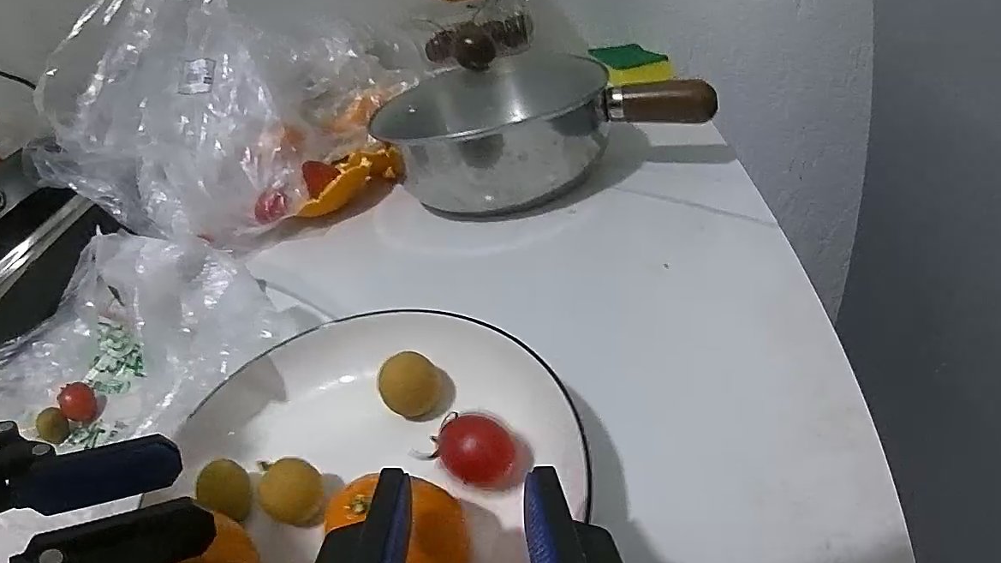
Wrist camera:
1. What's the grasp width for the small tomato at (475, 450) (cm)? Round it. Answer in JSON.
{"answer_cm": 3}
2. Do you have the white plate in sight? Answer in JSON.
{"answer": true}
